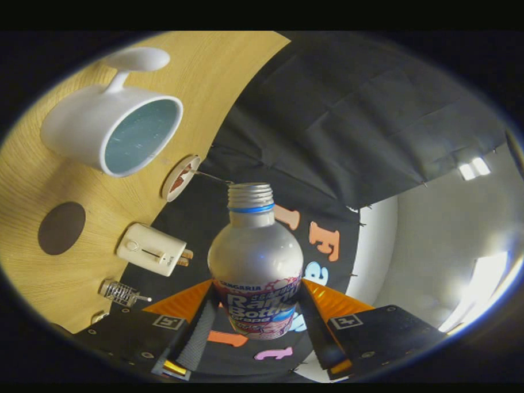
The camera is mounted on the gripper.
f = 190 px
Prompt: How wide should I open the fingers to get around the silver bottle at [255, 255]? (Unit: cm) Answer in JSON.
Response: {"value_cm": 6.0}

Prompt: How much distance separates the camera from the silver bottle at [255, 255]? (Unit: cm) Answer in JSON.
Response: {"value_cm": 10.2}

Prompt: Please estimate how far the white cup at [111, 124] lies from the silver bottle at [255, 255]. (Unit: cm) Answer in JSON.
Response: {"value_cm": 10.8}

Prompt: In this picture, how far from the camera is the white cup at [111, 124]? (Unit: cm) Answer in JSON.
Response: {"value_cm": 5.8}

